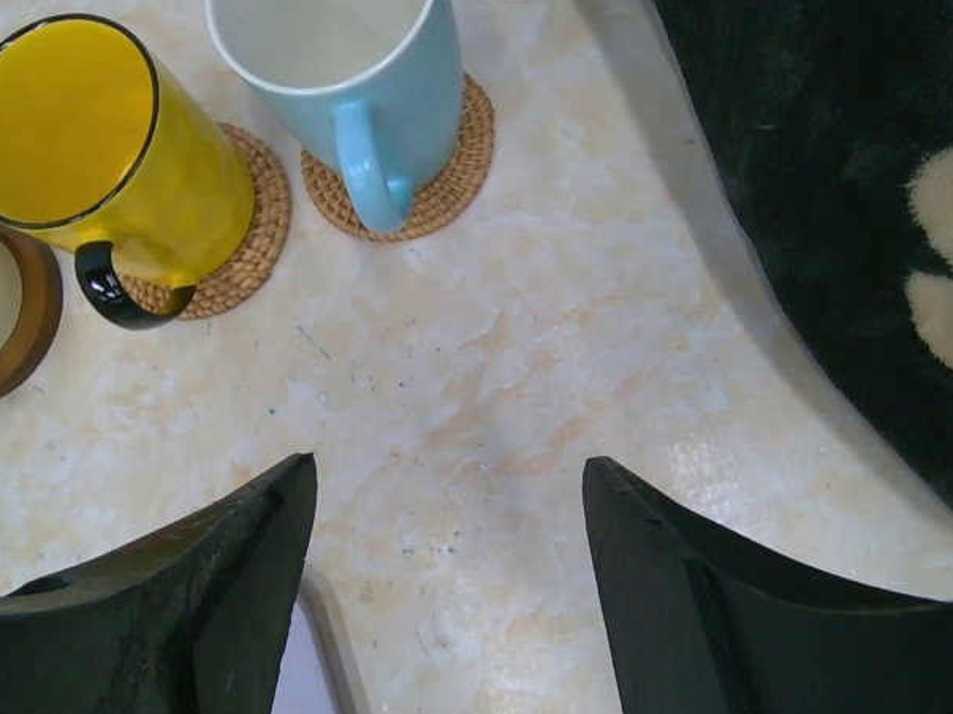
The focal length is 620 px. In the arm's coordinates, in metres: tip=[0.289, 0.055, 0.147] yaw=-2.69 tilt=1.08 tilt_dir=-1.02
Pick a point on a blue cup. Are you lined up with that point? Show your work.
Blue cup: at (356, 79)
Going straight down, the gripper lands at: (507, 487)
Offset right in the image ≈ -0.035 m
Offset up in the image ≈ 0.123 m
Image right, in the arm's axes = (cos(yaw), sin(yaw)) = (cos(-2.69), sin(-2.69)) = (-0.900, -0.436)
Image up, in the arm's axes = (-sin(yaw), cos(yaw)) = (0.436, -0.900)
Move = offset right · image right + offset up · image up = -0.035 · (-0.900, -0.436) + 0.123 · (0.436, -0.900) = (0.085, -0.095) m
Target = tip + move = (0.289, 0.055) + (0.085, -0.095) = (0.374, -0.040) m
Distance to move = √(0.085² + (-0.095)²) = 0.127 m
Lined up (within 0.02 m)? 0.127 ≥ 0.02, so no
